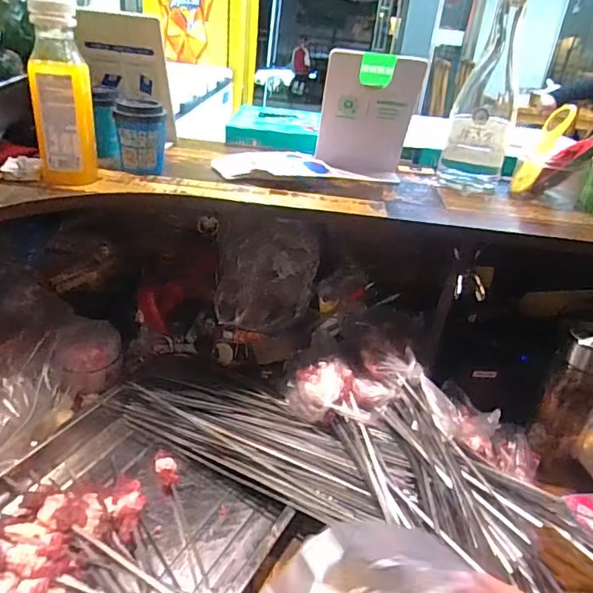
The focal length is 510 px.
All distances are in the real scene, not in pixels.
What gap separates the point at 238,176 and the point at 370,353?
275mm

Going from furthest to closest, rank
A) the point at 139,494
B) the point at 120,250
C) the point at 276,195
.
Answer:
the point at 120,250 > the point at 276,195 > the point at 139,494

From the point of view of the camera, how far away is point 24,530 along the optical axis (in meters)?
0.466

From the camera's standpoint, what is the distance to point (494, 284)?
804 mm

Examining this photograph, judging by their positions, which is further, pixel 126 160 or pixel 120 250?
pixel 120 250

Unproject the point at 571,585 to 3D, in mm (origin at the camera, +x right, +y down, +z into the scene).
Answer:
(283, 297, 521)

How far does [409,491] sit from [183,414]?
28.0cm

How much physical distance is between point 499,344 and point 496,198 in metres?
0.254

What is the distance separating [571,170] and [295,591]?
1.931 feet

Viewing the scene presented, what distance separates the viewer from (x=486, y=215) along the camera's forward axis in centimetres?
60.9

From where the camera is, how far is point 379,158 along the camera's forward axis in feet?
2.240

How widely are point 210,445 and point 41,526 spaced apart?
0.189 m

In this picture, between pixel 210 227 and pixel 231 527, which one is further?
pixel 210 227

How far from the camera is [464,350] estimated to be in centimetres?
82.5

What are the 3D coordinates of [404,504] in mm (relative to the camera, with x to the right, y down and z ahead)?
(109, 210, 511)

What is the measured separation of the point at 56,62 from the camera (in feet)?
1.661

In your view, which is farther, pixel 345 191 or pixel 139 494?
pixel 345 191

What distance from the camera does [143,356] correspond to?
28.44 inches

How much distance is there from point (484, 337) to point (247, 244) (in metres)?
0.414

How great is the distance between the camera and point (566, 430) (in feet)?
1.995

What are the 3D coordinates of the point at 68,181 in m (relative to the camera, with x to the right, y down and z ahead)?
(-0.242, -0.122, 0.537)

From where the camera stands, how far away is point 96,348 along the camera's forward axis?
2.143 feet

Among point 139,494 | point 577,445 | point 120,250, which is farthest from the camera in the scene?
point 120,250
